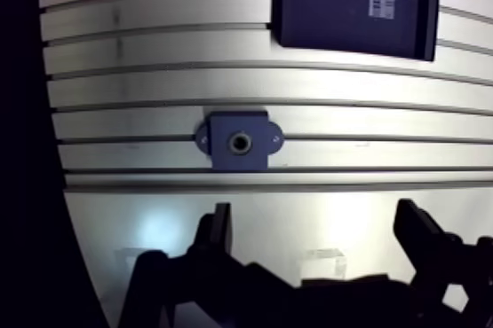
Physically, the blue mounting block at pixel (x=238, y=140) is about 119 millimetres in length.
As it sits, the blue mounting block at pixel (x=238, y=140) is 22 millimetres tall.
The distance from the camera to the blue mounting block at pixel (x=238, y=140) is 450 millimetres.
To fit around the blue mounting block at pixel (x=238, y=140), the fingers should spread 80 millimetres.
